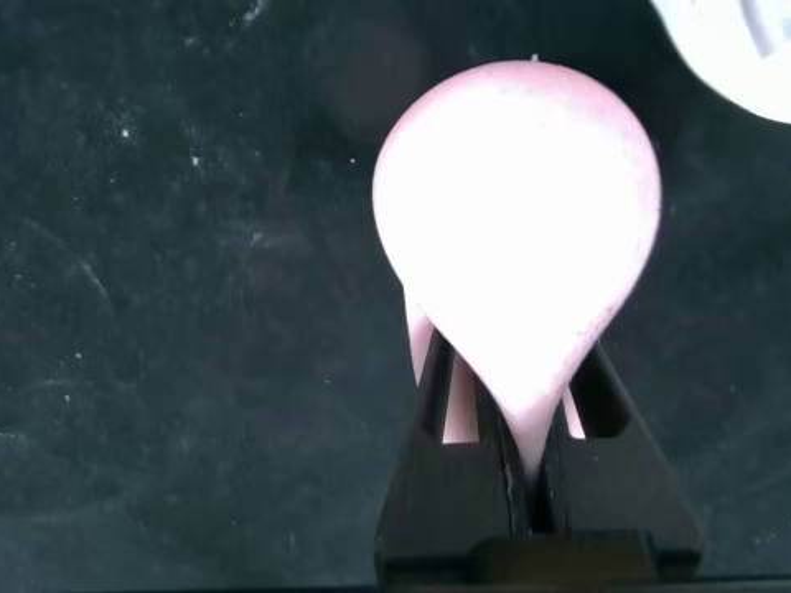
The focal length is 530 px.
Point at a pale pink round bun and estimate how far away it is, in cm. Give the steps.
Pixel: (519, 180)
Endpoints: (437, 86), (605, 326)
Apparent size = √((605 − 437)² + (326 − 86)²) = 293 px
Actual size ≈ 4.9 cm
Distance = focal length × actual size / apparent size = 530 × 4.9 / 293 = 8.9 cm
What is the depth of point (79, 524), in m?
0.168
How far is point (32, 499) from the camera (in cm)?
16.0
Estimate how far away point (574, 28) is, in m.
0.111
